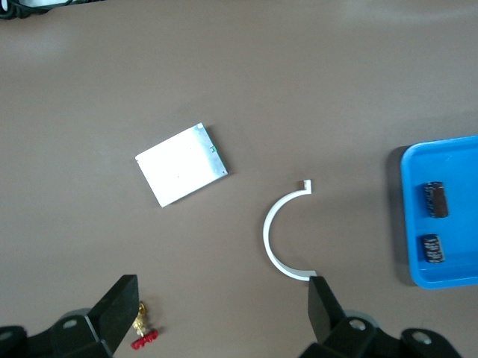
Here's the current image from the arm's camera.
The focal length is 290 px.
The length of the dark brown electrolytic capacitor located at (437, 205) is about 63mm.
